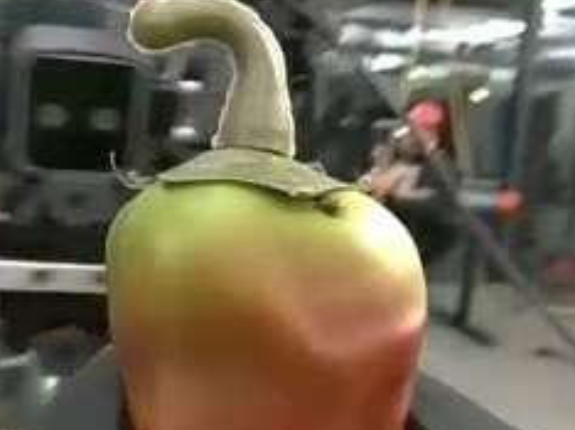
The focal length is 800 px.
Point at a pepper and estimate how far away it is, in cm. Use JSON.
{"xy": [269, 303], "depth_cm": 7.8}
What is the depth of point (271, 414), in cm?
7.7
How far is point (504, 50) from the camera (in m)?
4.398
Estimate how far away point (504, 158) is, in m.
4.517
